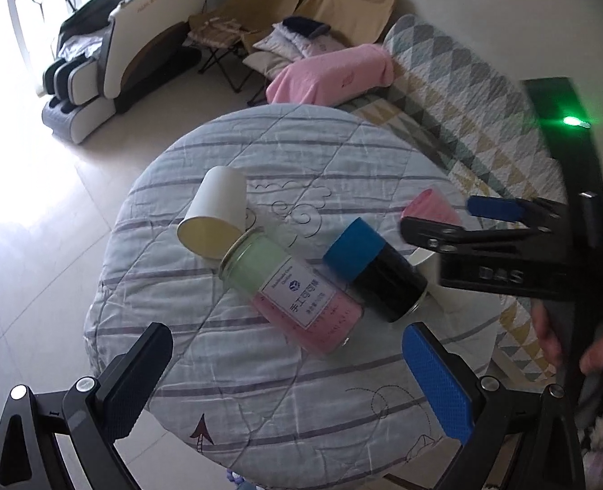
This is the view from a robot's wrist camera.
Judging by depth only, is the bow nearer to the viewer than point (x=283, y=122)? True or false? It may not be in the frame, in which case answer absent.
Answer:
absent
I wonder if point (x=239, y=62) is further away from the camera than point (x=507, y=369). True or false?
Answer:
True.
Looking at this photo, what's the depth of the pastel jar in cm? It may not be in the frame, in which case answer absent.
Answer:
24 cm.
